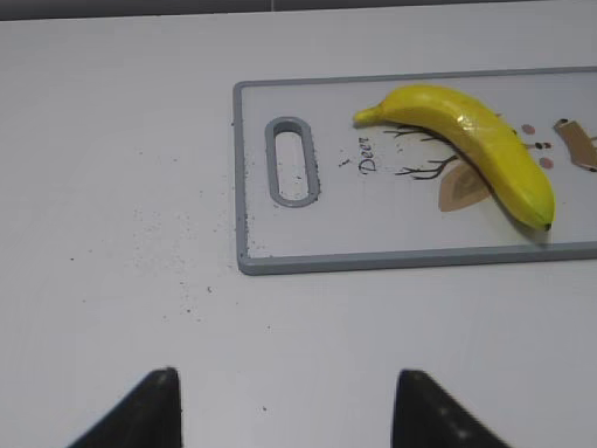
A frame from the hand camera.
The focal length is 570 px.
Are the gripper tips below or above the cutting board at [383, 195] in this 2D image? In the 2D image, the gripper tips are below the cutting board at [383, 195].
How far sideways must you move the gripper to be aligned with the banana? The left-right offset of the banana with respect to the end effector is 5 in to the right.
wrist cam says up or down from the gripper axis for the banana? To point straight at the banana, the robot's hand shifts in its camera picture up.
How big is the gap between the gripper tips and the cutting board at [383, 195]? Straight-line range from the fingertips to the cutting board: 14 in.
